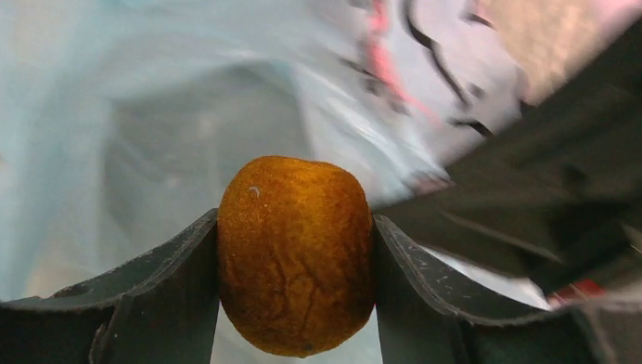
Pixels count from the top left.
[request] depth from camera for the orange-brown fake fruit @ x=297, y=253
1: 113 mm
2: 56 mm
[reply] 1: 113 mm
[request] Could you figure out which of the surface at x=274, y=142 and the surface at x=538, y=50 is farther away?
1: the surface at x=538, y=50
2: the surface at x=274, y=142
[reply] 1: the surface at x=538, y=50
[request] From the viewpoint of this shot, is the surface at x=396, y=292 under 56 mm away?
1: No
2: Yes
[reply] 1: No
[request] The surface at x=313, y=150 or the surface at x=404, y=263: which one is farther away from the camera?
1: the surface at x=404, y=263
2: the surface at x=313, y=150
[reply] 2: the surface at x=313, y=150
